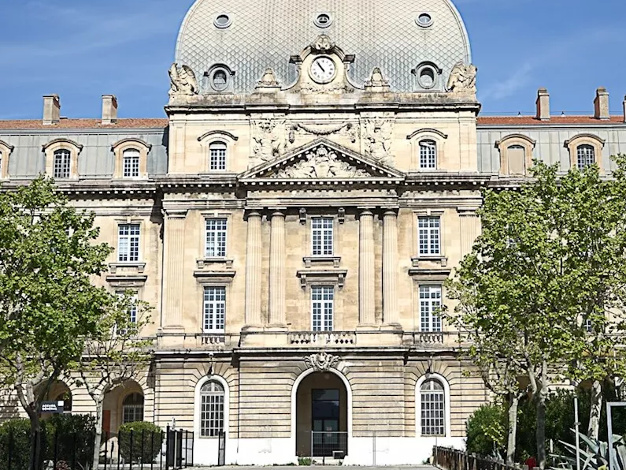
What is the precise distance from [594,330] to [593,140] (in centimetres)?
3270

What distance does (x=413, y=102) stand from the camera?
2540 inches

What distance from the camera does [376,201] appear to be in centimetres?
6282

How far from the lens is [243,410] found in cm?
6141

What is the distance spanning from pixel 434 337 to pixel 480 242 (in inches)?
863

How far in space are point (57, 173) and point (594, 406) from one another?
41.9 meters

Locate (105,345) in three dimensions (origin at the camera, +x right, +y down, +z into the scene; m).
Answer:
(-10.74, 5.74, 60.00)

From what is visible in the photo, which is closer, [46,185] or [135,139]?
[46,185]

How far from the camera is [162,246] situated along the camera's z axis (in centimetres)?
6601

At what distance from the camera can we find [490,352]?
46.2 metres

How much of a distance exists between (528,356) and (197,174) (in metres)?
29.5

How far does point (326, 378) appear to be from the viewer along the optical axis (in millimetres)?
65017

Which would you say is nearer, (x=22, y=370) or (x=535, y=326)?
(x=535, y=326)

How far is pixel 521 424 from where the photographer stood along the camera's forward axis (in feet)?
153

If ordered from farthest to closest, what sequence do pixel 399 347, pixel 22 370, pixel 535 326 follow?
pixel 399 347 → pixel 22 370 → pixel 535 326

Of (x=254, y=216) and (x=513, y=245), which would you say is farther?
(x=254, y=216)

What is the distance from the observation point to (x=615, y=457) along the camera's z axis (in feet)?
101

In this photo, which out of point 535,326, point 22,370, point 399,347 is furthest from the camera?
point 399,347

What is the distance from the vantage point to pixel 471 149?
6427 cm

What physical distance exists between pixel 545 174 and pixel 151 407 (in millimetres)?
34189

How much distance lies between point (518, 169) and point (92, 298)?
34.4 metres

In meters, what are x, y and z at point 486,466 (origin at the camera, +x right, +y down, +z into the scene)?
(5.89, 7.85, 38.83)

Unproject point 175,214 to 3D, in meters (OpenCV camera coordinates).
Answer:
(-7.66, -1.13, 64.32)
